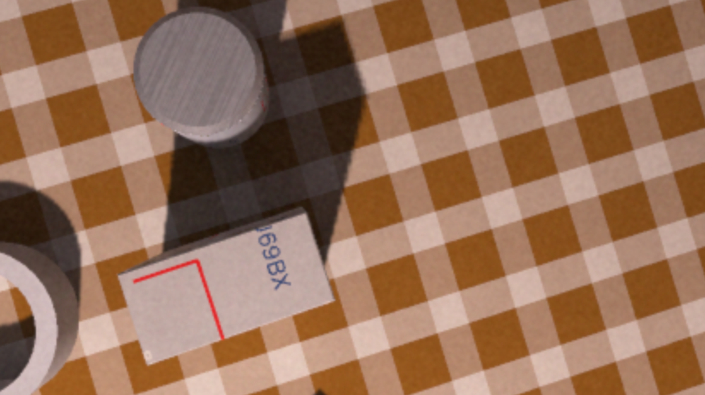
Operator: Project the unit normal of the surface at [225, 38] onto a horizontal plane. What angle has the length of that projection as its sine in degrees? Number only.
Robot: 0
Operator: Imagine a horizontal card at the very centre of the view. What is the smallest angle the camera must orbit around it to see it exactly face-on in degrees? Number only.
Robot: 5
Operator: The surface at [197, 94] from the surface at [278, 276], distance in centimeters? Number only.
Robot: 10
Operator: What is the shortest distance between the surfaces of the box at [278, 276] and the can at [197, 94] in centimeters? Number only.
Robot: 5
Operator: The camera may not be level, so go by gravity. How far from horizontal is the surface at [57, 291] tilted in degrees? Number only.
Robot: 90
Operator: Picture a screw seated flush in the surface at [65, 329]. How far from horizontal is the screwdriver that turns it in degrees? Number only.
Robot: 0
